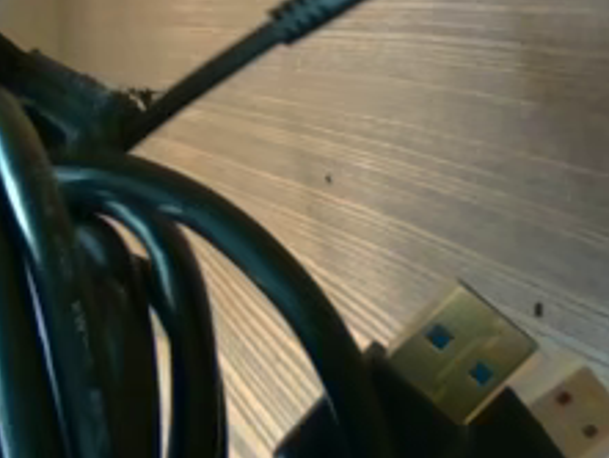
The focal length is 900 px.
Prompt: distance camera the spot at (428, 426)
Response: about 145 mm

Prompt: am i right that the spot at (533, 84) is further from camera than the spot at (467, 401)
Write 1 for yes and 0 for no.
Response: 1

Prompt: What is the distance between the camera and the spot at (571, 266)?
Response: about 270 mm

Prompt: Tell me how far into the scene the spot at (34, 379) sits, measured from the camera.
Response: about 85 mm

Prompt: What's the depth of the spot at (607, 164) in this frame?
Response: about 259 mm

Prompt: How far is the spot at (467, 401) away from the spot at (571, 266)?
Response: about 130 mm

